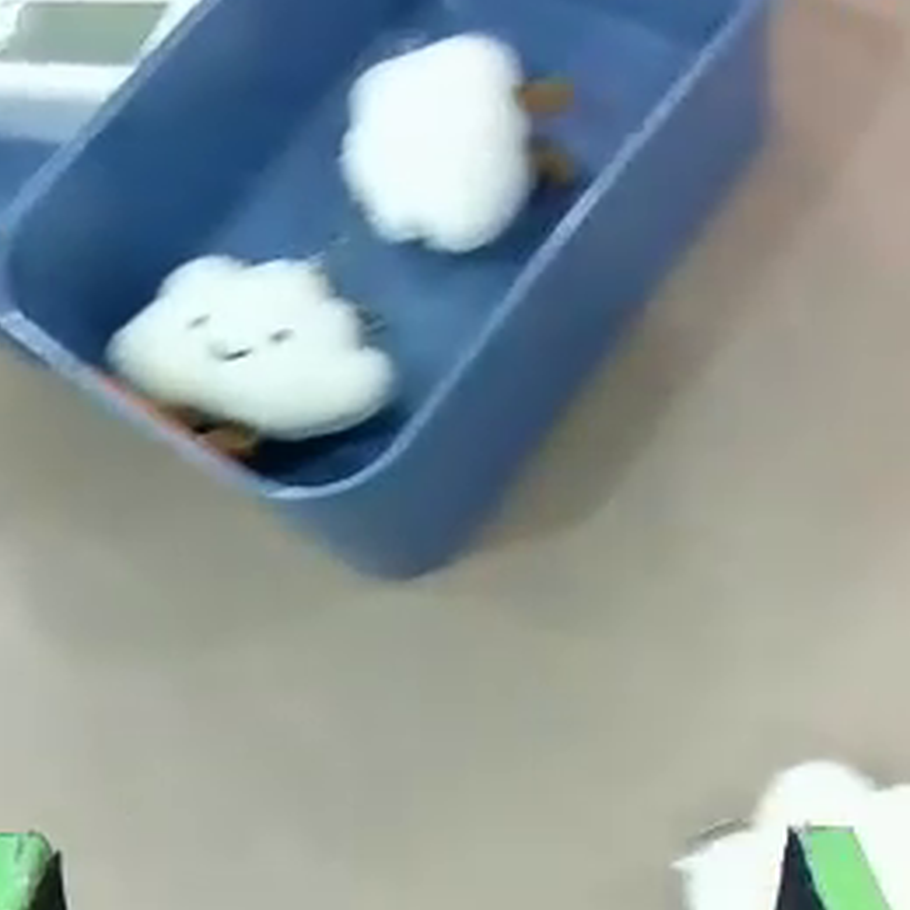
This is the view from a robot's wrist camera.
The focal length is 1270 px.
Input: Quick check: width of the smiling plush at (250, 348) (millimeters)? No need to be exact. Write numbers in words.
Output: Ninety-eight millimetres
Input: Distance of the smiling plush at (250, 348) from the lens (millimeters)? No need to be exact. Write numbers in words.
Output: Four hundred fifty-three millimetres
